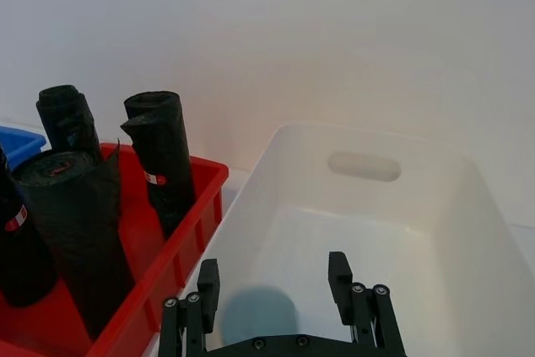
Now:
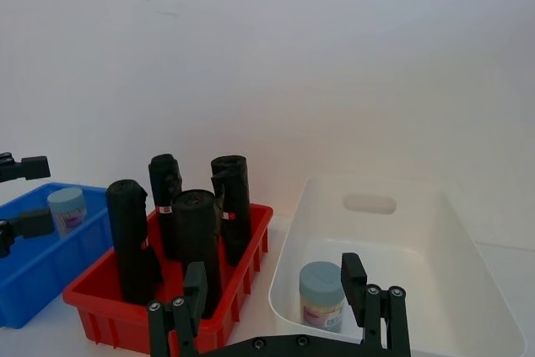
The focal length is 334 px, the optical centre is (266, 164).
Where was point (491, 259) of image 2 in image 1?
[521, 246]
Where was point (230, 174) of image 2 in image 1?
[153, 120]
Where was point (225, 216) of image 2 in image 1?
[152, 180]
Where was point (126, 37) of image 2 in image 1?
out of view
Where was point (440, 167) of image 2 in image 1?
[471, 119]
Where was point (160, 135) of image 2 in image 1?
[92, 59]
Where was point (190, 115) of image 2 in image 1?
[126, 30]
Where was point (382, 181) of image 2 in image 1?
[385, 136]
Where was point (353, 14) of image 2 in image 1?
out of view
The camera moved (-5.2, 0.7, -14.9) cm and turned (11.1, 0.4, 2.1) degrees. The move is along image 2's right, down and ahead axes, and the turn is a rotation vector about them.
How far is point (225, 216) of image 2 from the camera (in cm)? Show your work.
Match in image 1: (152, 180)
Lens distortion: small
Corrected for the turn = (152, 180) rotated by (-11.1, -0.4, -2.1) degrees = (148, 251)
Parallax in x = 148 − 225 = -77 px
Pixels from centre = 148 − 266 = -118 px
Depth = (focal length × move right − pixels from centre × move ahead) / parallax = (334 × (-5.2) − (-118) × (-14.9)) / (-77) = (-1736.8 − 1758.2) / (-77) = -3495 / (-77) = 45.4 cm
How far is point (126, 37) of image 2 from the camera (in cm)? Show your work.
Match in image 1: out of view, so can't triangulate
Depth ≈ 57.9 cm
